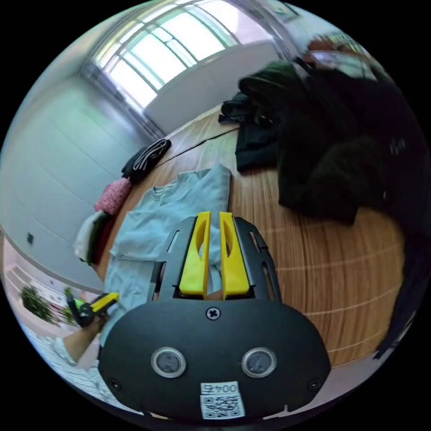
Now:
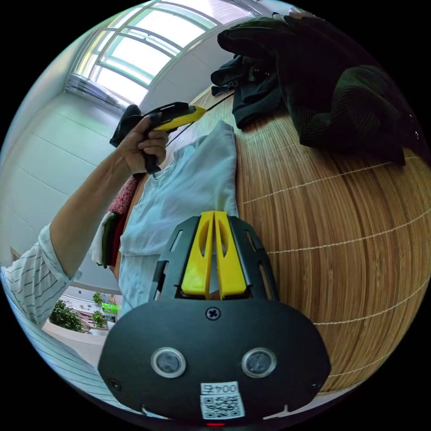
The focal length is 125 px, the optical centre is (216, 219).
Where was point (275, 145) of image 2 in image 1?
[262, 195]
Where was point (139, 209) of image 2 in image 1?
[136, 217]
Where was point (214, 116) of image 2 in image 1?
[218, 148]
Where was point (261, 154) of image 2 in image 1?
[251, 200]
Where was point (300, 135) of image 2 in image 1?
[280, 197]
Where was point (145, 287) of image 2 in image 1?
[143, 288]
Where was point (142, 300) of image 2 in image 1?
[139, 300]
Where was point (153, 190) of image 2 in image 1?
[153, 203]
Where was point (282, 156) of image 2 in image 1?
[265, 205]
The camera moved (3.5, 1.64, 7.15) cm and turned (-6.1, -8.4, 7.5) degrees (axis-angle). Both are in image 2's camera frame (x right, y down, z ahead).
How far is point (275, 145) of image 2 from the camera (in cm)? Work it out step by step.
In image 1: (262, 195)
Lens distortion: too large to triangulate
Estimated depth ≈ 14.4 cm
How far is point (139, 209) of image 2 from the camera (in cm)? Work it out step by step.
In image 1: (136, 217)
Lens distortion: too large to triangulate
Estimated depth ≈ 42.4 cm
